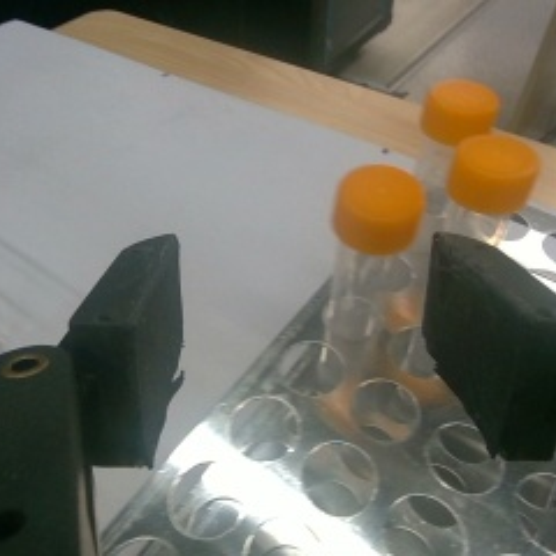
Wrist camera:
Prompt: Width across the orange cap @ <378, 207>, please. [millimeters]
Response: Maybe 20 millimeters.

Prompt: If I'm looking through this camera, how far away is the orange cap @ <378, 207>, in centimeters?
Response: Around 11.5 centimeters.

